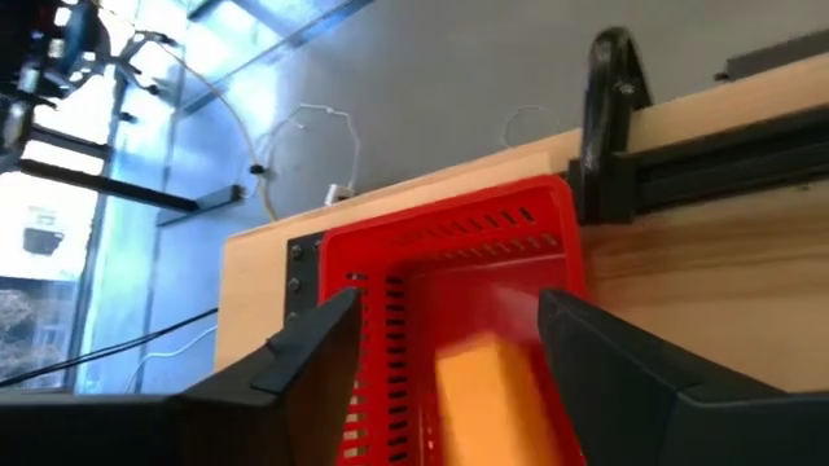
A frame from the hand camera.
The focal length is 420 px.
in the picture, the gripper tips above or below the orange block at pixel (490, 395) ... Above.
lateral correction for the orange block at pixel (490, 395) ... Right: 2 cm.
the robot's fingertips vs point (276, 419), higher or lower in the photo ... Higher.
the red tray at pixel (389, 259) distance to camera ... 20 cm.
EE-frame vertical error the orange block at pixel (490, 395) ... Down: 6 cm.
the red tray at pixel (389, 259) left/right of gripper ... Left.
